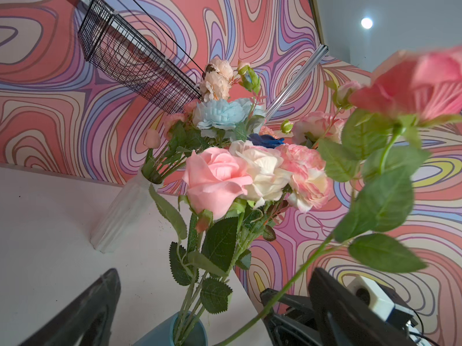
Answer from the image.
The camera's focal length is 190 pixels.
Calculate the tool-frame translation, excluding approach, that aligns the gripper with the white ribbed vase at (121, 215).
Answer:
left: 0.226 m, down: 0.219 m
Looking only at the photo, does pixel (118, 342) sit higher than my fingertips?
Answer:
no
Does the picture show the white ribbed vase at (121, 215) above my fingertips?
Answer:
yes
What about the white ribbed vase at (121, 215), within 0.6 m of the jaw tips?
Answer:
yes
